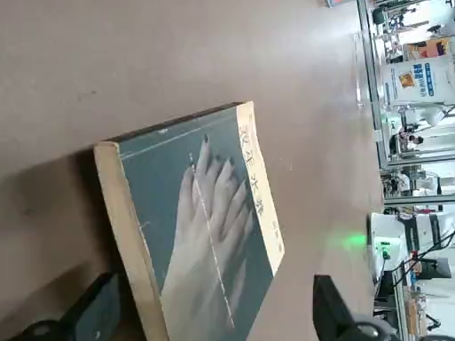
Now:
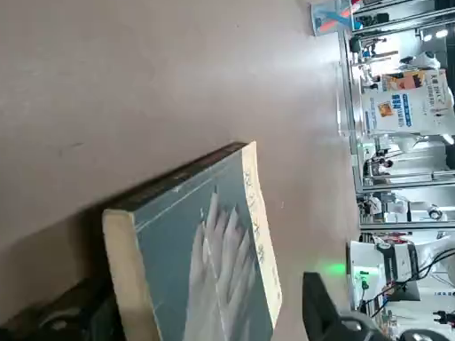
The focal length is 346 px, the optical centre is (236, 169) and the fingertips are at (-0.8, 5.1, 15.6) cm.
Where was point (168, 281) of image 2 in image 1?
[155, 207]
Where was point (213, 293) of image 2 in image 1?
[204, 229]
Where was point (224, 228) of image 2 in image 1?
[217, 175]
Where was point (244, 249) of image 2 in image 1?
[239, 198]
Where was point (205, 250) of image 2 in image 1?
[194, 190]
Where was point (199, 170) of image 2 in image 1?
[188, 119]
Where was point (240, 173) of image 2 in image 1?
[235, 128]
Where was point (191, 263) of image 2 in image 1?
[179, 198]
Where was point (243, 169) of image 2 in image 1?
[238, 125]
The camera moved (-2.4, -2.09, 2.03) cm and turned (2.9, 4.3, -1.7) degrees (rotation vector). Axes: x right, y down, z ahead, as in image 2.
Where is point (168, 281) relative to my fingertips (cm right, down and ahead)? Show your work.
Same point in image 1: (155, 207)
Lens distortion: small
Corrected for the turn = (155, 207) rotated by (-2.9, -4.3, 1.7) degrees = (125, 223)
Disparity in y = 223 − 281 = -58 px
Pixels from centre = 223 − 169 = 54 px
Depth = (focal length × move down − pixels from centre × move ahead) / disparity = (346 × (-2.09) − 54 × 2.03) / (-58) = (-723.14 − 109.62) / (-58) = -832.76 / (-58) = 14.4 cm
Right of the camera = (x − centre x) × depth / focal length = (168 − 236) × 14.4 / 346 = -2.8 cm
Down from the camera = (y − centre y) × depth / focal length = (281 − 169) × 14.4 / 346 = 4.7 cm
Offset = (right, down, depth) − fingertips = (-2.8, 4.7, 14.4) − (-0.8, 5.1, 15.6) = (-2.0, -0.4, -1.2) cm
Would the fingertips close on that exact spot? maybe
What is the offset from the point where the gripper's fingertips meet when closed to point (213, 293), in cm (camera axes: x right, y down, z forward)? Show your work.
Same point in image 1: (204, 229)
Lens distortion: small
Corrected for the turn = (204, 229) rotated by (-2.9, -4.3, 1.7) degrees = (175, 247)
Disparity in y = 247 − 293 = -46 px
Pixels from centre = 247 − 169 = 78 px
Depth = (focal length × move down − pixels from centre × move ahead) / disparity = (346 × (-2.09) − 78 × 2.03) / (-46) = (-723.14 − 158.34) / (-46) = -881.48 / (-46) = 19.2 cm
Right of the camera = (x − centre x) × depth / focal length = (213 − 236) × 19.2 / 346 = -1.3 cm
Down from the camera = (y − centre y) × depth / focal length = (293 − 169) × 19.2 / 346 = 6.9 cm
Offset = (right, down, depth) − fingertips = (-1.3, 6.9, 19.2) − (-0.8, 5.1, 15.6) = (-0.5, 1.8, 3.6) cm
Would the fingertips close on that exact spot? no
